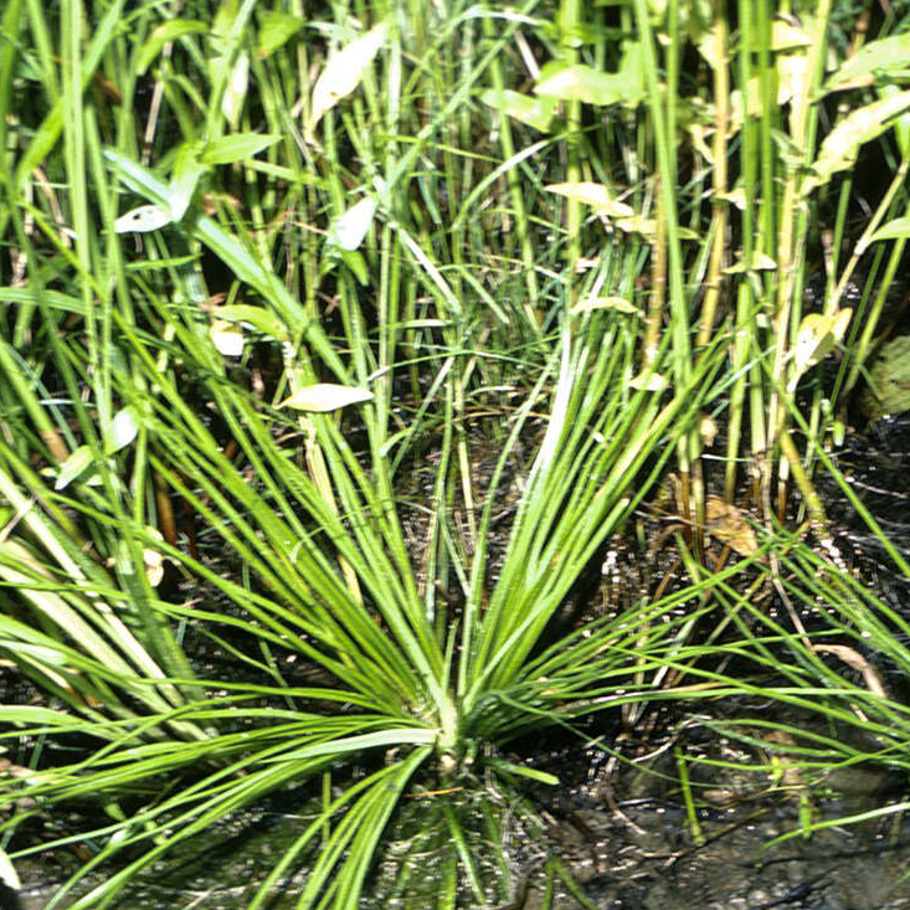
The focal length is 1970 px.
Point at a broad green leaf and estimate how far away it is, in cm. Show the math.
Location: (232, 260)
Edges: (104, 149), (342, 364)
Apparent size = sqrt((342 - 104)**2 + (364 - 149)**2) = 321 px
Physical size ~ 18.9 cm
Depth = focal length * physical size / apparent size = 1970 * 18.9 / 321 = 116.0 cm
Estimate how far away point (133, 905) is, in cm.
113.9
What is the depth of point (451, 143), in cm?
137.9
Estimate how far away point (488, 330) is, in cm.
132.8
